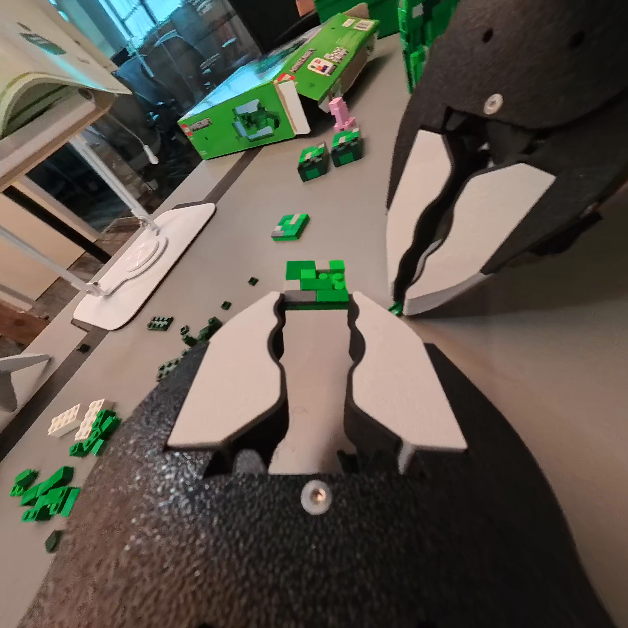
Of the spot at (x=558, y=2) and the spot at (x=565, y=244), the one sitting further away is the spot at (x=565, y=244).
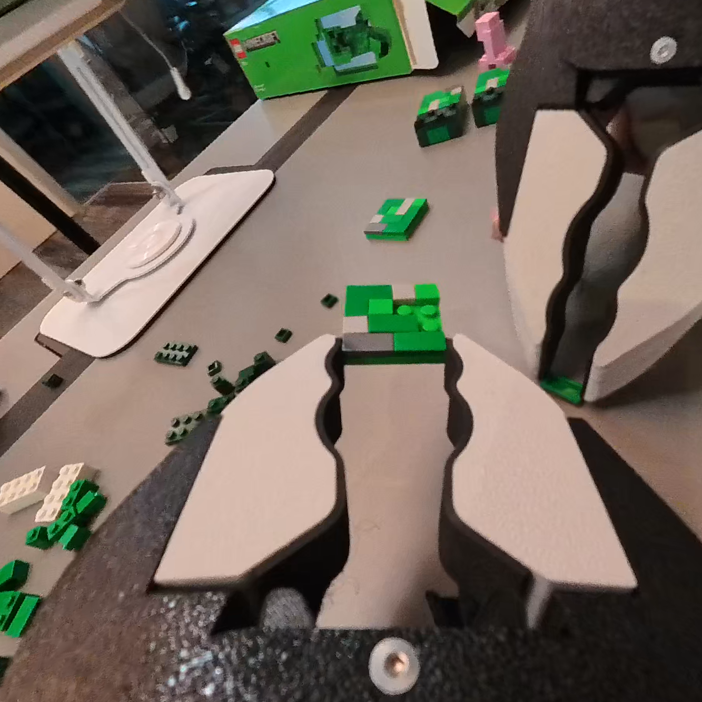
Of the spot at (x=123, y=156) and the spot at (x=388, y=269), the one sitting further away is the spot at (x=123, y=156).
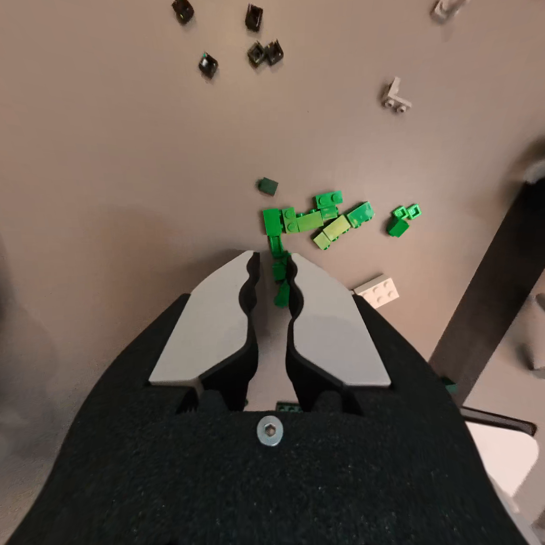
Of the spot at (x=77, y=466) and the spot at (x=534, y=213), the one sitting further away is the spot at (x=534, y=213).
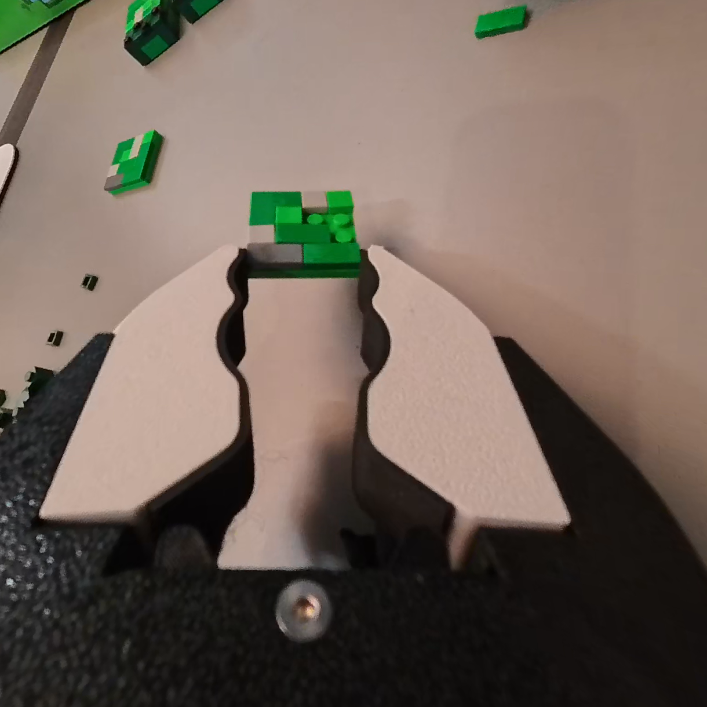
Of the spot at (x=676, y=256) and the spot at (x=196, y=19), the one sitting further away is the spot at (x=196, y=19).
